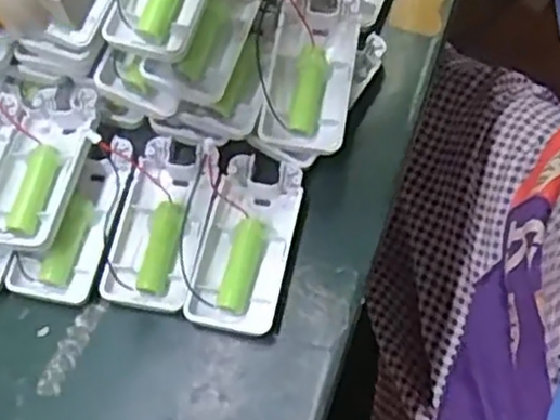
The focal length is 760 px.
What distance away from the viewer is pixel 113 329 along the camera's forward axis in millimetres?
403

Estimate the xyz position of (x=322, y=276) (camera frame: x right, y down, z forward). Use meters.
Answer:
(0.022, 0.035, 0.404)

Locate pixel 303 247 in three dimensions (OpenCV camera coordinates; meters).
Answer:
(0.013, 0.020, 0.409)

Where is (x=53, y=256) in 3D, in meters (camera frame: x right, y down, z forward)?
(-0.118, 0.024, 0.403)

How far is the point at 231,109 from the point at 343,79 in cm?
6.4

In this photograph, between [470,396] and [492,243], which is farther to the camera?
[492,243]

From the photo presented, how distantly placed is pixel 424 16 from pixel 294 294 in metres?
0.187

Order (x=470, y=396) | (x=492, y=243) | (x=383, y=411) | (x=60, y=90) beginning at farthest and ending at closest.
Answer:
1. (x=383, y=411)
2. (x=492, y=243)
3. (x=470, y=396)
4. (x=60, y=90)

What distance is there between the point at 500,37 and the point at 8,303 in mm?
1047

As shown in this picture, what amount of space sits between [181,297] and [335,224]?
0.092 metres

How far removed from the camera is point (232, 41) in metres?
0.405

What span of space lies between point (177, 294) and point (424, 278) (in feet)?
0.946

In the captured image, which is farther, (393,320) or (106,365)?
(393,320)

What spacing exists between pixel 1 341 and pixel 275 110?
18.7 centimetres

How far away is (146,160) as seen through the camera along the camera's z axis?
0.423 meters

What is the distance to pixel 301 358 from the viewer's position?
38.6cm

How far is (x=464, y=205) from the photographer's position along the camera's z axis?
24.61 inches

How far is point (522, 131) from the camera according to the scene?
623 mm

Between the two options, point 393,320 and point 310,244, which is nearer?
point 310,244

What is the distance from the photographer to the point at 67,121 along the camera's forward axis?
427 millimetres

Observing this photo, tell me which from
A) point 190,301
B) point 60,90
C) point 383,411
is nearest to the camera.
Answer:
point 190,301

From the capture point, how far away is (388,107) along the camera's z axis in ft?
1.412

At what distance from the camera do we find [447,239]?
62.5 centimetres
